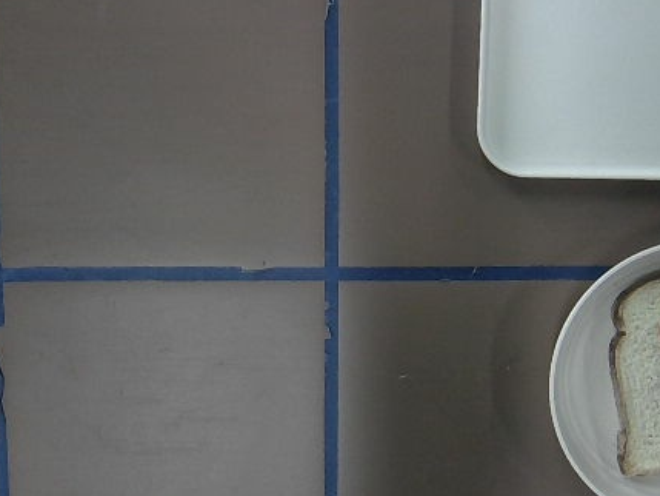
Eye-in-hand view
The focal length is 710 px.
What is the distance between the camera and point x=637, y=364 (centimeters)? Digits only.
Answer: 48.4
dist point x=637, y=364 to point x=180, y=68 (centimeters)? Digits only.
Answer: 37.4
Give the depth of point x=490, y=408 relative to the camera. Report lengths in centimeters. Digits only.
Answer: 50.6
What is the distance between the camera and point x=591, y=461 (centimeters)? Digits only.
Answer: 49.1
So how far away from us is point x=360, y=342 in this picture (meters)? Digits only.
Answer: 0.505
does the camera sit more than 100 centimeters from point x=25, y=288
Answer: No
